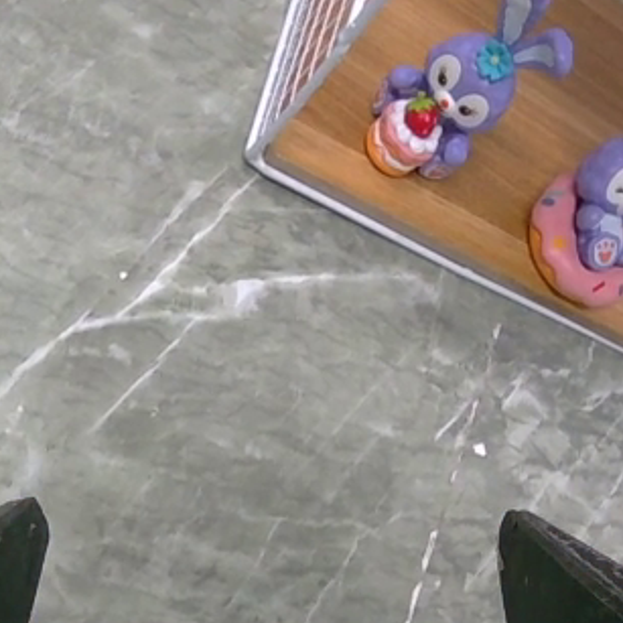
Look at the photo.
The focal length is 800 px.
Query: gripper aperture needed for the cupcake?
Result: 1.3 in.
